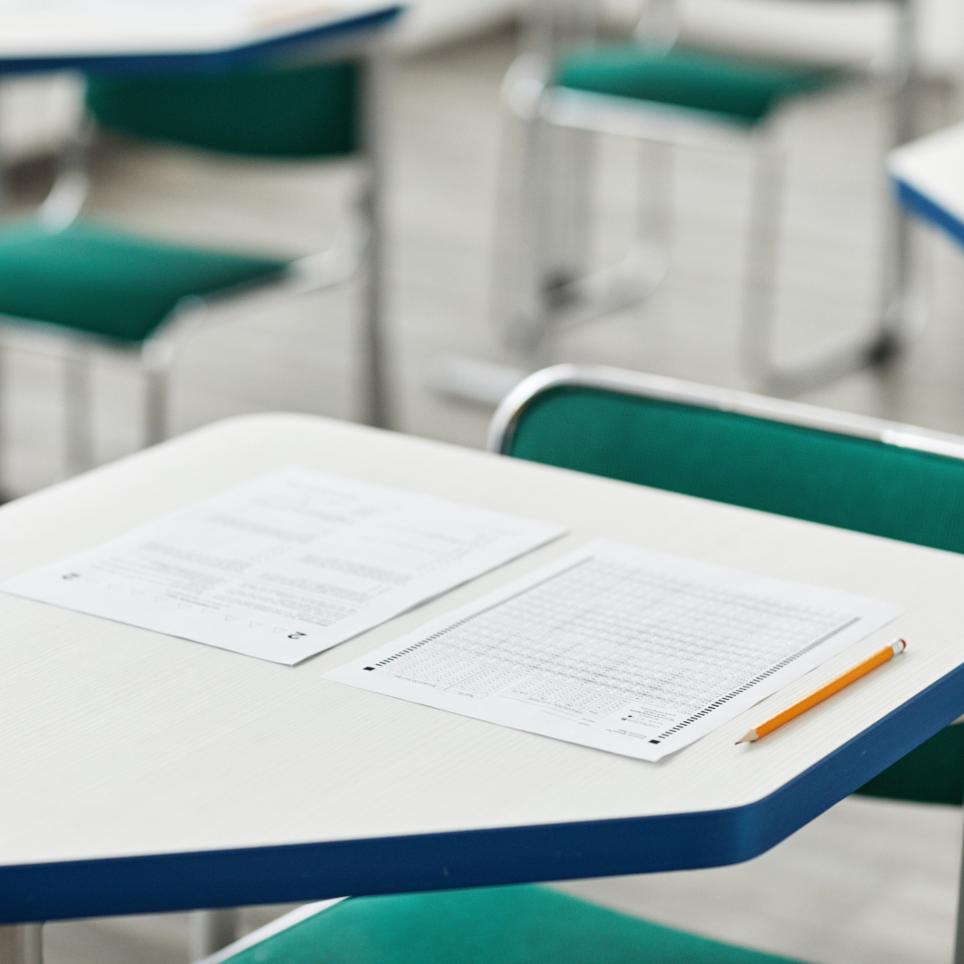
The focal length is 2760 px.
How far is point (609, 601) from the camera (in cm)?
167.8
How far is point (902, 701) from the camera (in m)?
1.570
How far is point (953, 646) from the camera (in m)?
1.627
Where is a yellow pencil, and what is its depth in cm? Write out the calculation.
Position in the image: (826, 691)
Endpoints: (736, 742), (904, 643)
Span in pixels = sqrt((904 - 736)^2 + (742 - 643)^2) = 195 px
Real span: about 11.1 cm
Depth = focal length * real span / span in pixels = 2760 * 11.1 / 195 = 157.1 cm
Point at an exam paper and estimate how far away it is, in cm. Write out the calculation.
Position in the image: (619, 647)
Endpoints: (326, 677), (901, 609)
Span in pixels = sqrt((901 - 326)^2 + (677 - 609)^2) = 579 px
Real span: about 34.2 cm
Depth = focal length * real span / span in pixels = 2760 * 34.2 / 579 = 163.0 cm
